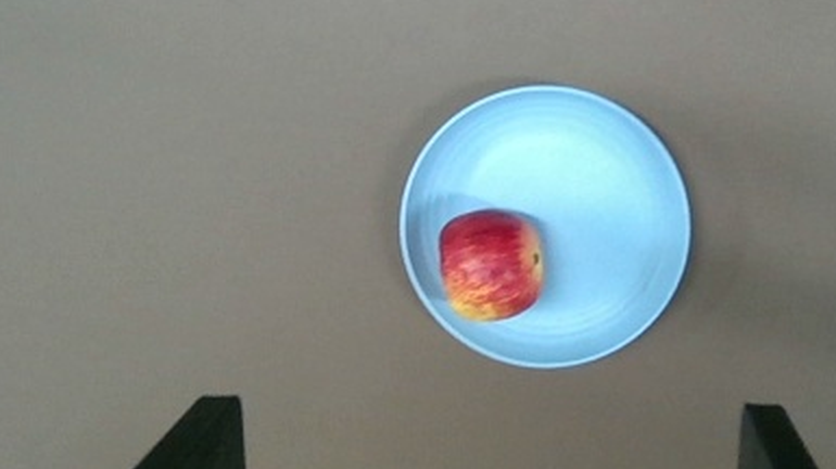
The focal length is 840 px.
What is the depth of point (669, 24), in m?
0.584
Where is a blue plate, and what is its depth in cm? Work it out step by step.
Location: (561, 157)
Edge pixels: (400, 226), (689, 226)
Size in the image = 689 − 400 = 289 px
True size ≈ 20.1 cm
Distance from the camera = focal length × true size ÷ size in the image = 840 × 20.1 ÷ 289 = 58.4 cm
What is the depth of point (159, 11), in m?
0.601
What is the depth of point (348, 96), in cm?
60.3
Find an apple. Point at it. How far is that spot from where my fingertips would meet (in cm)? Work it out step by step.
Where the fingertips would meet: at (492, 453), depth ≈ 16.4 cm
Apple: at (491, 250), depth ≈ 54.1 cm
Ahead = object depth − fingertip depth = 54.1 − 16.4 = 37.7 cm
Right of the fingertips ≈ -2.4 cm
Down from the fingertips ≈ 1.2 cm
Distance = √(ahead² + right² + down²) = √(37.7² + (-2.4)² + 1.2²) = 37.8 cm
